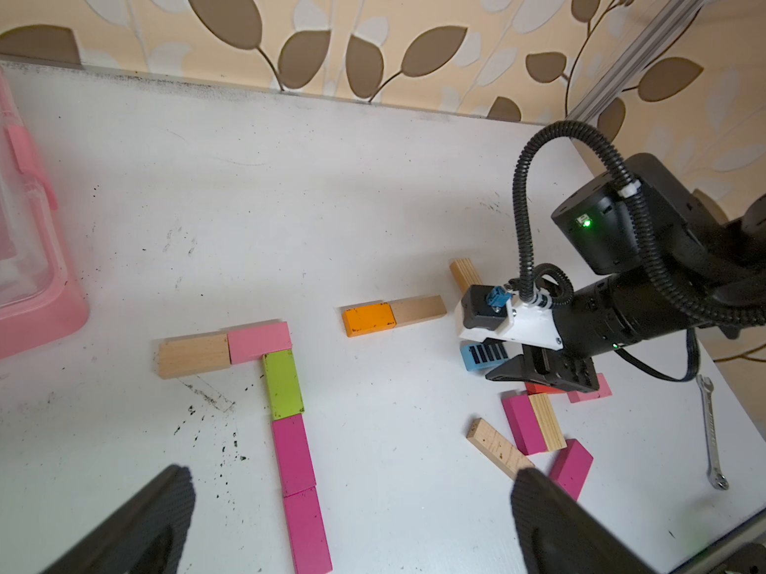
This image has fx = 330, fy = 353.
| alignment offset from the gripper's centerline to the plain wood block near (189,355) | left 153 mm, then down 97 mm |
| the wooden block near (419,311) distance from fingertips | 320 mm |
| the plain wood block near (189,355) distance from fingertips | 262 mm |
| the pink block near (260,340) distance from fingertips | 254 mm |
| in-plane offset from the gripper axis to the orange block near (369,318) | right 16 mm, then down 105 mm |
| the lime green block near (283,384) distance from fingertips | 237 mm |
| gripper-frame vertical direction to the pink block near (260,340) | down |
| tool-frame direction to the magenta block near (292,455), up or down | down |
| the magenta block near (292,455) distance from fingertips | 225 mm |
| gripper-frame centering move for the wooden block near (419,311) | right 79 mm, then down 111 mm |
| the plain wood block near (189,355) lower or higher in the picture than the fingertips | higher |
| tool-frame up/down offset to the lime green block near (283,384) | down 128 mm |
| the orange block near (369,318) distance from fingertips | 285 mm |
